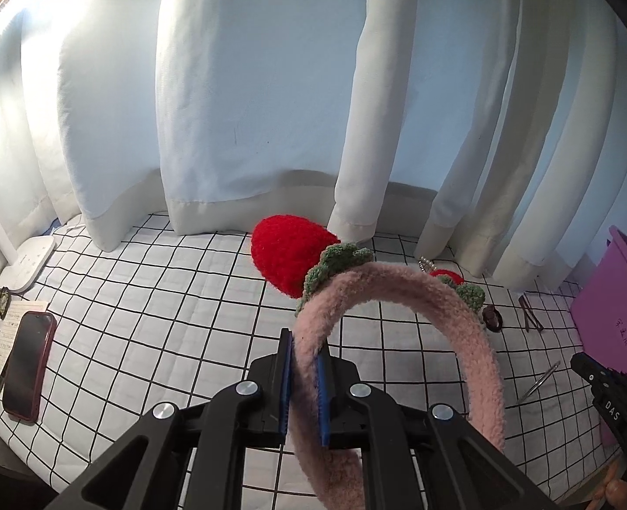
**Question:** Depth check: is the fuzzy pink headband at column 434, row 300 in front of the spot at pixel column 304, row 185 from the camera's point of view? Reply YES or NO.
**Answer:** YES

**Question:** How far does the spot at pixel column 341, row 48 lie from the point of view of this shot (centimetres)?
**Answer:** 23.3 cm.

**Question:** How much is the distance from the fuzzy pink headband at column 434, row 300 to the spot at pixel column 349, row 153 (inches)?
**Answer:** The distance is about 7.0 in.

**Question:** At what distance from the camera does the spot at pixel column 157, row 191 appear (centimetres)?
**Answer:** Around 38.4 cm.

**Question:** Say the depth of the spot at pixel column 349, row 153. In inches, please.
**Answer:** The camera is 10.4 in from the spot at pixel column 349, row 153.

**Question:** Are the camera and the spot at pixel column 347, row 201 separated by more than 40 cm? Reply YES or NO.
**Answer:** NO

